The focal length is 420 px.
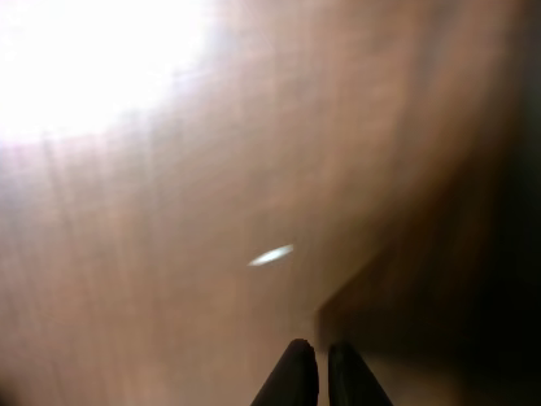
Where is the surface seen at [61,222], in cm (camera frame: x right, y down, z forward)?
(-4.3, 0.4, 9.2)

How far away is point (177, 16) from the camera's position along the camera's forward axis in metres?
0.071

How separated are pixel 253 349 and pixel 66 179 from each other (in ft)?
0.183

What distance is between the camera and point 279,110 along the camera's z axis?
0.248ft

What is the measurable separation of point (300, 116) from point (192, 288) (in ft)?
0.152

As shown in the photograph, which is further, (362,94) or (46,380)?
(46,380)

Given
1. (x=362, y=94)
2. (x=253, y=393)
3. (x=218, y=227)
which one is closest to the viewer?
(x=362, y=94)

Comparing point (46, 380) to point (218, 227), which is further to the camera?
point (46, 380)

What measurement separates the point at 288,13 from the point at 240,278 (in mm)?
54

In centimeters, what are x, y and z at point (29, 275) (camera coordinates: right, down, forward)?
(-5.4, 1.6, 10.0)

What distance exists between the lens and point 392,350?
0.093 meters

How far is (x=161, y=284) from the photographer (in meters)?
0.097

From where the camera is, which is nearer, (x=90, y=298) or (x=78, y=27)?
(x=78, y=27)

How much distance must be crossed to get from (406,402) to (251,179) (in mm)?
67

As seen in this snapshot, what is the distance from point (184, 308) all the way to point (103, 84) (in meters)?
0.051

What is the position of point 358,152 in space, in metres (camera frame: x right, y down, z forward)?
(0.016, -0.009, 0.073)

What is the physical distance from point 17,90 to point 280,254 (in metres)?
0.057

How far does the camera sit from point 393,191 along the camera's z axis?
75mm

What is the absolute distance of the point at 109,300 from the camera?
0.101 meters

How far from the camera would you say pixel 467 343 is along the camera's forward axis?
0.088 metres

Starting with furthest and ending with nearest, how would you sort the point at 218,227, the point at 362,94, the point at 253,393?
1. the point at 253,393
2. the point at 218,227
3. the point at 362,94

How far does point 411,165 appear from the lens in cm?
7.2

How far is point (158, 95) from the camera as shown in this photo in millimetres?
77
